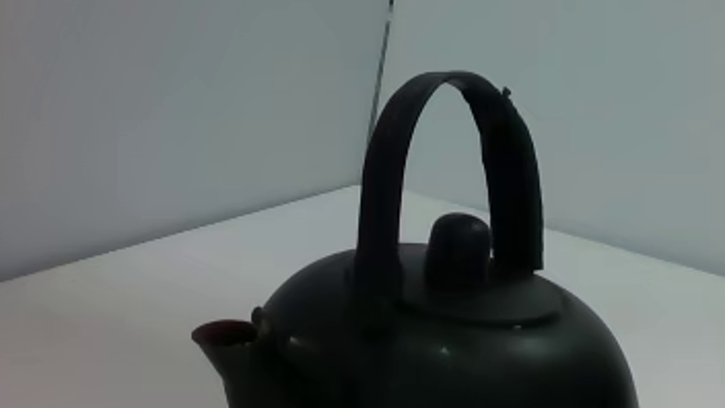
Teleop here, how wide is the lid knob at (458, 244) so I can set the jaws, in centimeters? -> About 2.1cm across.
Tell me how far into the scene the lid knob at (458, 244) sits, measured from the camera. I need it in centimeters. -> It's 40.6cm away.
